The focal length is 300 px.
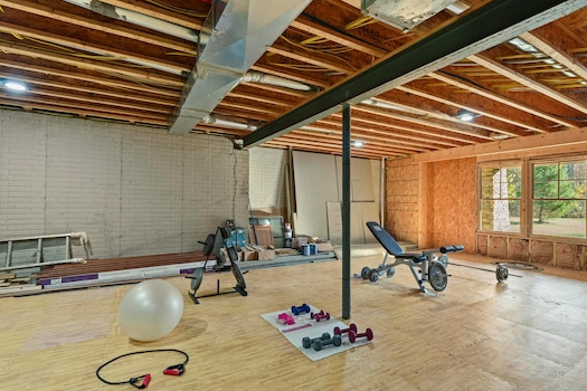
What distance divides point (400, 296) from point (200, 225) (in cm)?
425

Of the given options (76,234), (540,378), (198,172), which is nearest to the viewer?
(540,378)

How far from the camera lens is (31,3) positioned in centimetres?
236

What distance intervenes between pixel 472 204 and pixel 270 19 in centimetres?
720

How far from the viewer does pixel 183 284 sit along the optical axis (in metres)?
4.81

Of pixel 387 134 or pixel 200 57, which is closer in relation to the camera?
pixel 200 57

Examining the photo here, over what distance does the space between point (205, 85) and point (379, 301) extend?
3302mm

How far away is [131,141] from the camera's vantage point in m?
5.96

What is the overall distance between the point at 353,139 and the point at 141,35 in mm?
4887

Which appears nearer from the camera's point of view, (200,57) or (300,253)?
(200,57)

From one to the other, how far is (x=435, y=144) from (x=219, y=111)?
5141 mm

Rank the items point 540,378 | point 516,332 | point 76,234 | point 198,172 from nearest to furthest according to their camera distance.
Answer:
point 540,378, point 516,332, point 76,234, point 198,172

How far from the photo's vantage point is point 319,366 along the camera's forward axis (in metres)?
2.33

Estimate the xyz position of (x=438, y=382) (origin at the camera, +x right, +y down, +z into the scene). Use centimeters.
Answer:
(104, 134, 207)

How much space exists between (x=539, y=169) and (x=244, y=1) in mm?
7358

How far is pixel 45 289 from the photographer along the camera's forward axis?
14.5 ft

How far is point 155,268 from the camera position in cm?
517

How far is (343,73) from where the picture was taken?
342 cm

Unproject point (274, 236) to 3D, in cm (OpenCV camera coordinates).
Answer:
(-44, 101, 747)

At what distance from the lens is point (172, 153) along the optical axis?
6268 mm

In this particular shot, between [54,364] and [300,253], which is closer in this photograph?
[54,364]

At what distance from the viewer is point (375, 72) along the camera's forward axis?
2.98 metres

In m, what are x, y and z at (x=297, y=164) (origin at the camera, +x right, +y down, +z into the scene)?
(0.14, -0.80, 7.97)
